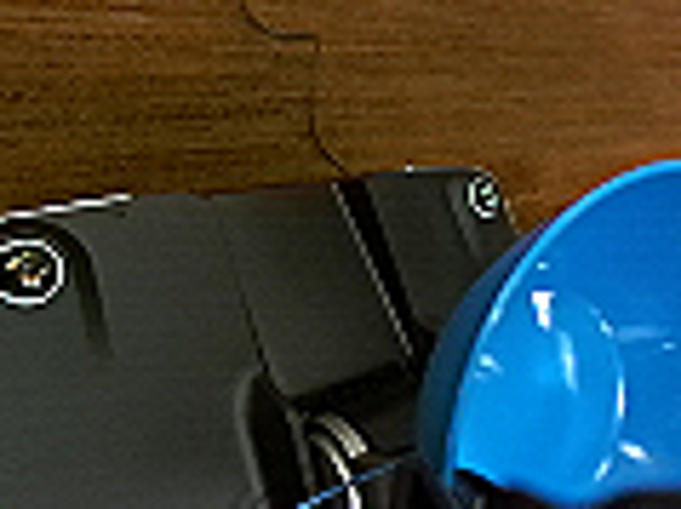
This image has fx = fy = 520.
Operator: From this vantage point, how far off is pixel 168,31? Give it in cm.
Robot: about 85.9 cm
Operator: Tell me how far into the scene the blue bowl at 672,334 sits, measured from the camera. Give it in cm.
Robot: about 19.9 cm
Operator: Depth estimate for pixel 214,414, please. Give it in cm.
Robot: about 45.4 cm
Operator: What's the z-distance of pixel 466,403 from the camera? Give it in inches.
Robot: about 6.6 in
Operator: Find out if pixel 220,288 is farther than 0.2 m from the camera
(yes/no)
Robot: yes
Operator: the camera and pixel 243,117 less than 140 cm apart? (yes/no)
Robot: yes
